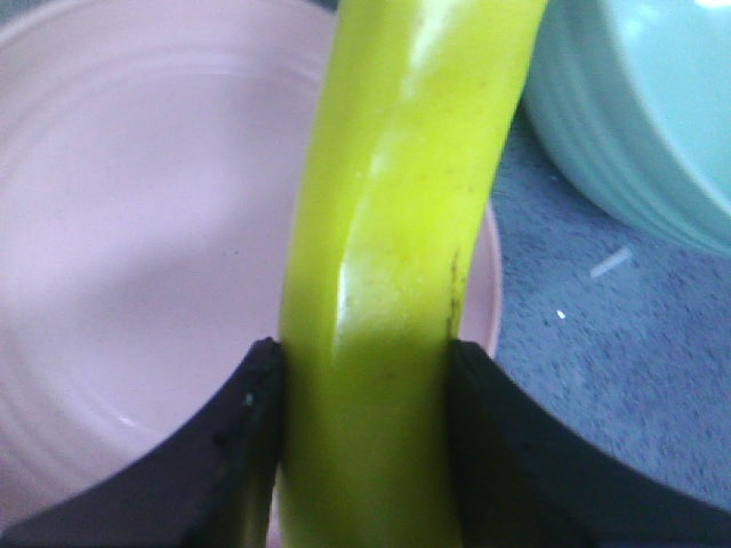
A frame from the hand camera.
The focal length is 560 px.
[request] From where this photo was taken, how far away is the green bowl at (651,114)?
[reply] 15.5 centimeters
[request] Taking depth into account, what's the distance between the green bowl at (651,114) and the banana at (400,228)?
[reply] 9.1 centimeters
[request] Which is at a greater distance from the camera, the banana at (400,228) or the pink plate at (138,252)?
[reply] The pink plate
